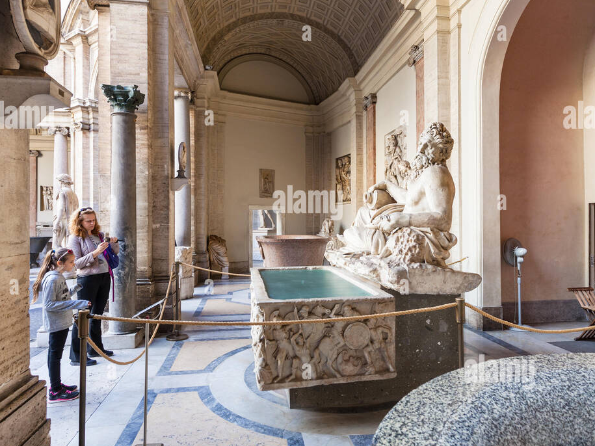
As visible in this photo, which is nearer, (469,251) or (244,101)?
(469,251)

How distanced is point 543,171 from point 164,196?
6514 millimetres

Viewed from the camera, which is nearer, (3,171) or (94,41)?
(3,171)

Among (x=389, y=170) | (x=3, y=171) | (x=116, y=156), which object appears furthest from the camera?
(x=389, y=170)

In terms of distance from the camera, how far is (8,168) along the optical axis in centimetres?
223

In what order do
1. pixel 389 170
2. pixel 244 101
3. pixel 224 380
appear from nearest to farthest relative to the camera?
pixel 224 380
pixel 389 170
pixel 244 101

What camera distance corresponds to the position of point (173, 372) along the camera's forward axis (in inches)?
175

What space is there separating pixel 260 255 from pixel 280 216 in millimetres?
1773

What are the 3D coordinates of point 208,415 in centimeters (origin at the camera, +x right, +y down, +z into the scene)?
(-74, 162, 342)

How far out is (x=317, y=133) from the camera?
692 inches

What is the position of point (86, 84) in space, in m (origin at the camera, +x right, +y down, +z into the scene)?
(-6.30, -4.12, 12.52)

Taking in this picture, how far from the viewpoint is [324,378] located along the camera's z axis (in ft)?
10.3

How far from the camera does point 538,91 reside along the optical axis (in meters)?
7.11

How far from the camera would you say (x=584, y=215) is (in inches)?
281

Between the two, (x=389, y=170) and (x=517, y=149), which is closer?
(x=517, y=149)

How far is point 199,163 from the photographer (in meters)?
13.0

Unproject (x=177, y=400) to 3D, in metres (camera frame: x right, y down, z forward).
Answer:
(-1.08, 1.62, 3.71)

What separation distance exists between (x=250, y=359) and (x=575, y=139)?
6.68m

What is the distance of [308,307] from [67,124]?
563 inches

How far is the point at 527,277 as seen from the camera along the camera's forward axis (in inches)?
275

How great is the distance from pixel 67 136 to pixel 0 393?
1461 centimetres

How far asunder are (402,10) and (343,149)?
232 inches

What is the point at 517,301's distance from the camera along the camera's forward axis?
6.98 m
